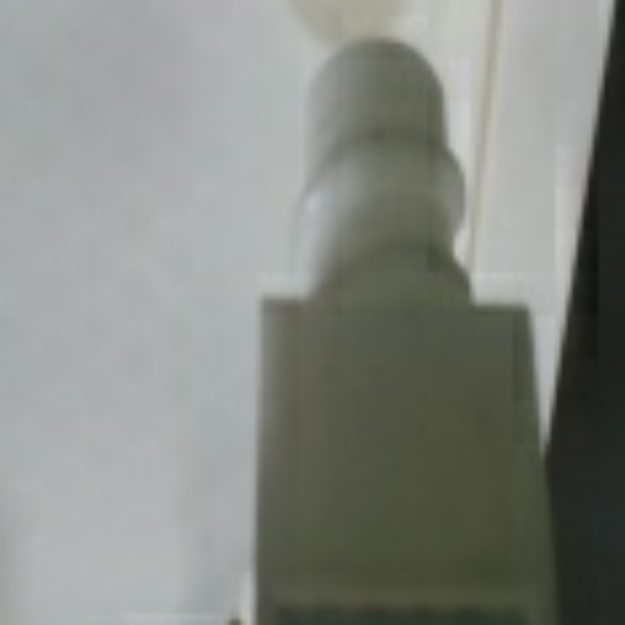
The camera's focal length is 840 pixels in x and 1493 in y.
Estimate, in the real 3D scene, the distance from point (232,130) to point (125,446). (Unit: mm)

52 mm

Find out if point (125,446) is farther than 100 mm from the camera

Yes

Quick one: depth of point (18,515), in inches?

8.0 in

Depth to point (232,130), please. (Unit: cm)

17.8 cm

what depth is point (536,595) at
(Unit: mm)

78 mm

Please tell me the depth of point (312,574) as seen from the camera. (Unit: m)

0.078 m

